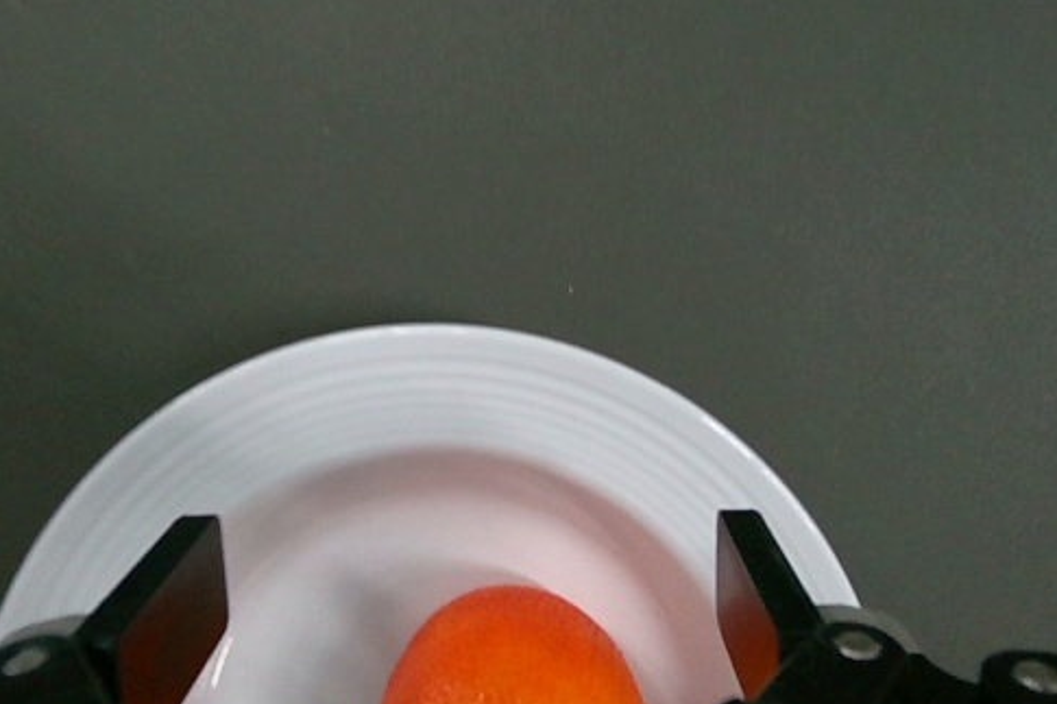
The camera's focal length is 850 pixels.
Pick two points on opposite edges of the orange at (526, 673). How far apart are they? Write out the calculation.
Actual size ~ 5.5 cm
Endpoints: (393, 673), (633, 673)
Size in the image = 633 - 393 = 240 px
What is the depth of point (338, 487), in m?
0.214
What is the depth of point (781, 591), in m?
0.121
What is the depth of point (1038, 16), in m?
0.237
